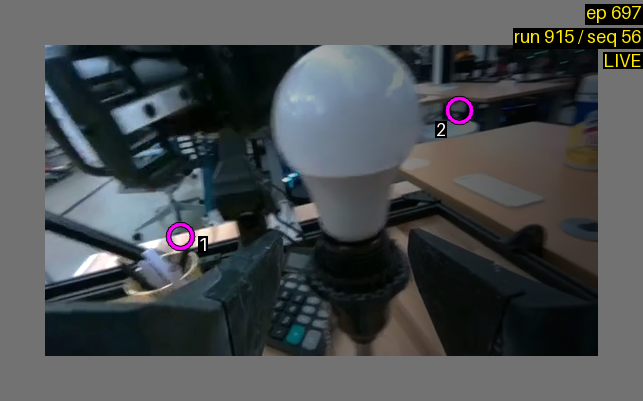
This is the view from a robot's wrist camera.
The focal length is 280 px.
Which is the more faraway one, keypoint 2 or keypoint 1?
Keypoint 2
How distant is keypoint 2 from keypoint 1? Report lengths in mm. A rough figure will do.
3735 millimetres
